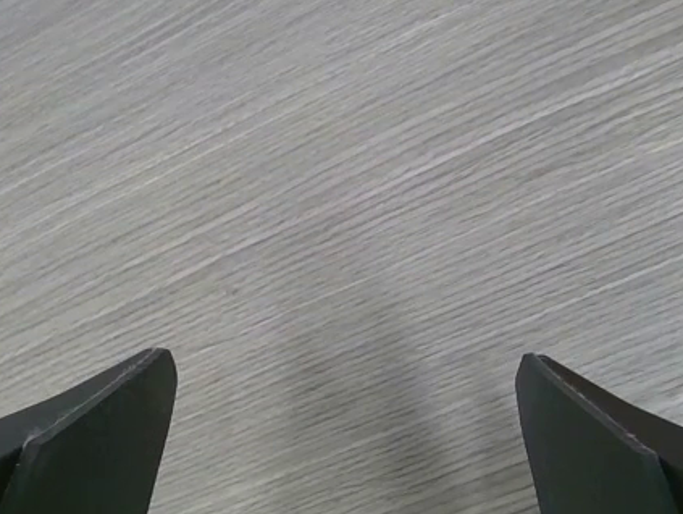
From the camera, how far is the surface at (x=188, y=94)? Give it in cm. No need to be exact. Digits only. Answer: 27
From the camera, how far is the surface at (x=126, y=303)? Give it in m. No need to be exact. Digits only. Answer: 0.25
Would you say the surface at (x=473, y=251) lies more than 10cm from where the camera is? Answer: Yep
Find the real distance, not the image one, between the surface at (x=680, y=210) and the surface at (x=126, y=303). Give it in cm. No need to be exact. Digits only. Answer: 20
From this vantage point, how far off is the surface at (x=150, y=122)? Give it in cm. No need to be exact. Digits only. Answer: 27
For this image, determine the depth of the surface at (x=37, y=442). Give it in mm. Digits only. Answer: 90
